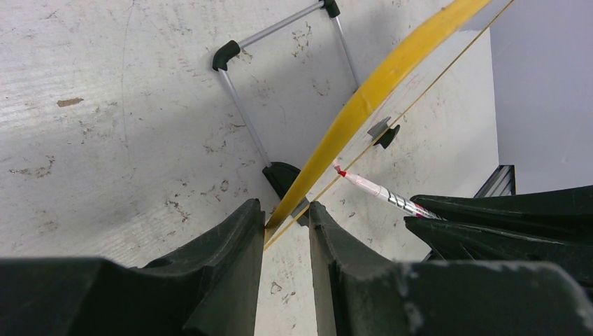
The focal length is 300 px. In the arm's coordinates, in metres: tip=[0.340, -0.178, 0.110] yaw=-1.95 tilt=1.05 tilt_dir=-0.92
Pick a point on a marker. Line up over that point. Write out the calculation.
Marker: at (415, 210)
Spot straight below the gripper: (198, 188)
Error right in the picture ≈ 0.126 m
Error up in the picture ≈ -0.016 m
Picture right, in the arm's axes = (cos(yaw), sin(yaw)) = (cos(-1.95), sin(-1.95)) = (-0.370, -0.929)
Picture up, in the arm's axes = (-sin(yaw), cos(yaw)) = (0.929, -0.370)
Move = error right · picture right + error up · picture up = 0.126 · (-0.370, -0.929) + (-0.016) · (0.929, -0.370) = (-0.061, -0.111) m
Goal = tip + move = (0.340, -0.178) + (-0.061, -0.111) = (0.279, -0.289) m
Distance to move = √((-0.061)² + (-0.111)²) = 0.127 m
Lined up already (within 0.02 m)? 0.127 ≥ 0.02, so no
